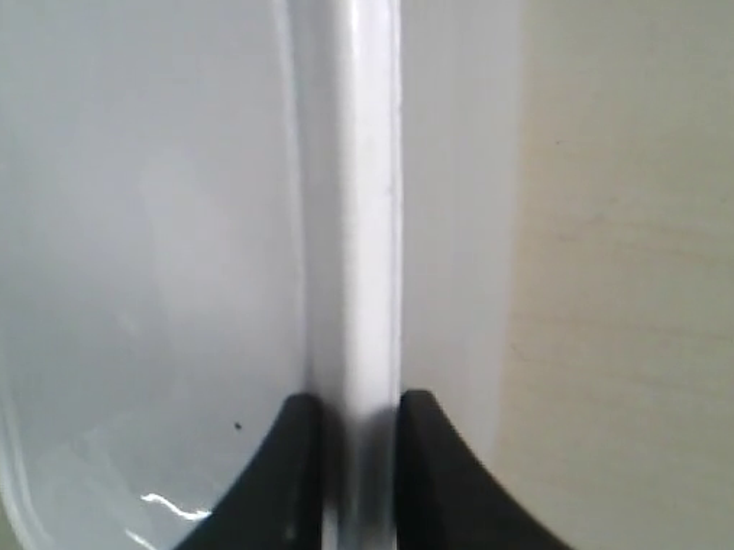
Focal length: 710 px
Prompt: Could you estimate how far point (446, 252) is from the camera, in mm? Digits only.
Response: 166

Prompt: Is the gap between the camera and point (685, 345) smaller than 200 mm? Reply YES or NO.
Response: YES.

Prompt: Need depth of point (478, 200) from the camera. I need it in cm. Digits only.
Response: 15.7

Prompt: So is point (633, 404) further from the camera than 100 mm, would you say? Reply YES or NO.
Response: YES.

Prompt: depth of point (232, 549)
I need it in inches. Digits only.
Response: 2.9

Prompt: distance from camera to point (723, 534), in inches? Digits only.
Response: 5.7

